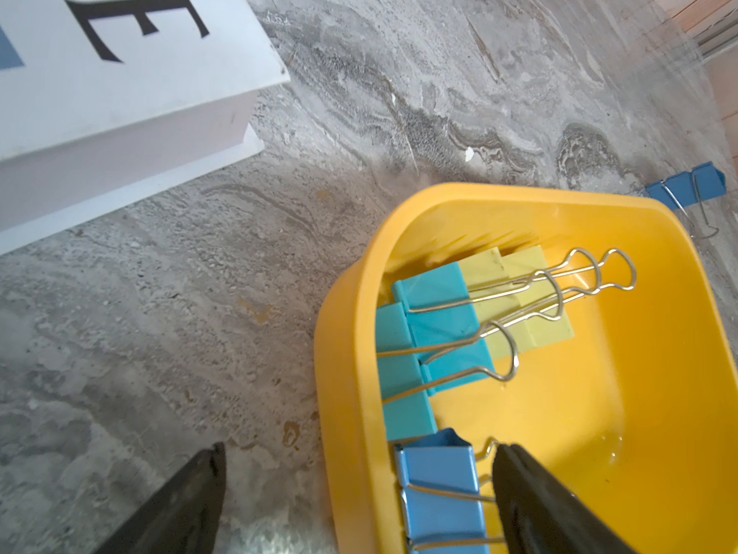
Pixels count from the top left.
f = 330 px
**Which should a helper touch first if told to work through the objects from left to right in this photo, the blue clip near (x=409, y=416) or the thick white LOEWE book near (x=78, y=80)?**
the thick white LOEWE book

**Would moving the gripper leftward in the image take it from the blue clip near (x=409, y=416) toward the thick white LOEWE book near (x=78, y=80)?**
yes

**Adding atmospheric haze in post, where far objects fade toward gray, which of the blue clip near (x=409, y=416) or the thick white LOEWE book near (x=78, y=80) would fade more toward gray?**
the blue clip

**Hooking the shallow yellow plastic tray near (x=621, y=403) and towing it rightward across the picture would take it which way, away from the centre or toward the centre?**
away from the centre

